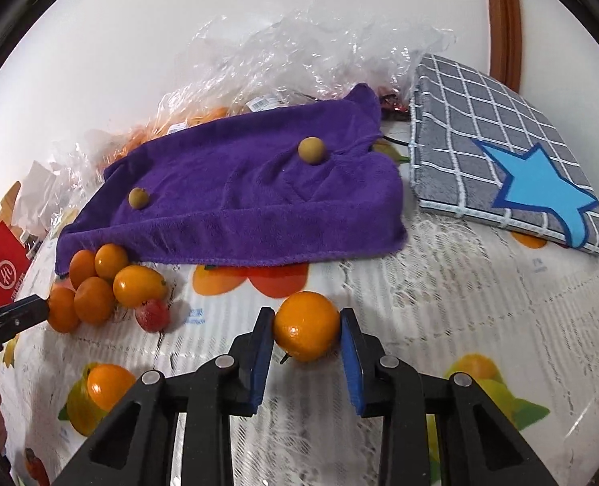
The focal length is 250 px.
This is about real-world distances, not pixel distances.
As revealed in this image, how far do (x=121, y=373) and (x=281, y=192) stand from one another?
18.1 centimetres

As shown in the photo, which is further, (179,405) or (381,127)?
(381,127)

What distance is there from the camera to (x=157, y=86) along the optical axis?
36.0 centimetres

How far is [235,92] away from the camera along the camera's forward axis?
13.93 inches

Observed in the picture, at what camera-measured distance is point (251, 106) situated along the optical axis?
321 millimetres

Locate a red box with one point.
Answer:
(3, 270)

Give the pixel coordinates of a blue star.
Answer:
[503,152]

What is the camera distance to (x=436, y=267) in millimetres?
140

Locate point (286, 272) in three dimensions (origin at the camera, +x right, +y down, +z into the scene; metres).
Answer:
(-0.008, 0.019, 0.156)

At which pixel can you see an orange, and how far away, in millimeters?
(306, 326), 103 millimeters

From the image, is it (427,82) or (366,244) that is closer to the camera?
(366,244)

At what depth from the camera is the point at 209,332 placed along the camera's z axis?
138mm

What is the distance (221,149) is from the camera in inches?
12.03

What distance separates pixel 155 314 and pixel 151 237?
2.50 inches

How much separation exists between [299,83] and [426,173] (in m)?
0.26

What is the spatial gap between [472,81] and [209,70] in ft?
1.41

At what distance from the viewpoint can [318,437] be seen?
0.290ft

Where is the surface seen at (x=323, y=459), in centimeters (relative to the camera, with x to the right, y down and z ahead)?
(1.0, 9.7, 7.9)

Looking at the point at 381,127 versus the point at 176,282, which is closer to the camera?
the point at 176,282

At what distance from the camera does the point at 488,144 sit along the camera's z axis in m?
0.19
